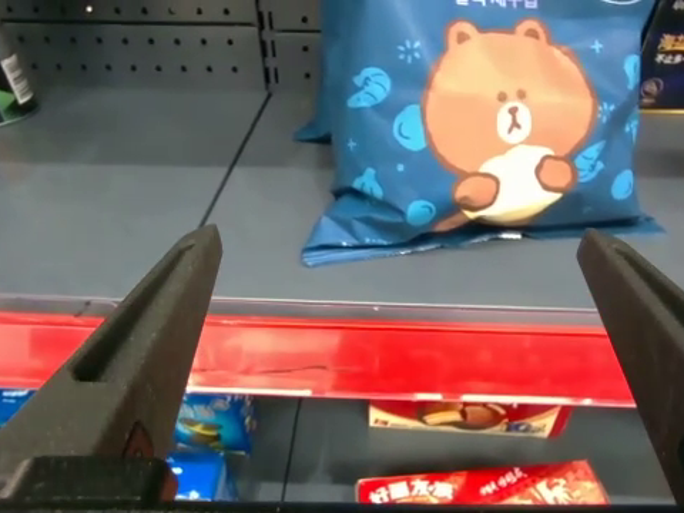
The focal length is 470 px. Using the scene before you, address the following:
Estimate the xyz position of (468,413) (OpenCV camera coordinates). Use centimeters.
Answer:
(14.9, 18.6, 54.3)

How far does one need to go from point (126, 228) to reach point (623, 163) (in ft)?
0.862

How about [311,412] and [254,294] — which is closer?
[254,294]

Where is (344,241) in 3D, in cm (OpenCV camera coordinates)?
(0.1, -0.7, 23.0)

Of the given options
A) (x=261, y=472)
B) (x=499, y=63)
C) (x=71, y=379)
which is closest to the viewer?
(x=71, y=379)

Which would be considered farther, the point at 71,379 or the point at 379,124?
the point at 379,124

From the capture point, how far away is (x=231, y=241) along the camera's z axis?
0.252 meters

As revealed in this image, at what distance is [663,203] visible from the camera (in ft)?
0.889

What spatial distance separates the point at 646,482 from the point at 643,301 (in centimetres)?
55.6

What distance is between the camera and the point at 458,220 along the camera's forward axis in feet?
0.709

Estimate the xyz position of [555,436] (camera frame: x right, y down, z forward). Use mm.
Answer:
(255, 216, 543)

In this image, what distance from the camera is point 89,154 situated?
0.332m

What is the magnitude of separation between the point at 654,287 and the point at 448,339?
0.121 metres

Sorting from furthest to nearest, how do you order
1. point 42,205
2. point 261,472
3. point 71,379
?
point 261,472, point 42,205, point 71,379

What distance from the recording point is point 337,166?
0.230 meters

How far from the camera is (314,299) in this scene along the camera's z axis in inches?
8.49

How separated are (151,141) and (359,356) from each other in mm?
230

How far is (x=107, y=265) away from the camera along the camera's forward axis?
0.798 feet

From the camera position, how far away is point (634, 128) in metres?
0.222

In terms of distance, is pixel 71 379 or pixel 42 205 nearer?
pixel 71 379

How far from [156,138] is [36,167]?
77 millimetres

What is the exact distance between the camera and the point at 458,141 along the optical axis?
19.8 centimetres

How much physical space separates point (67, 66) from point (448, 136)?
373mm
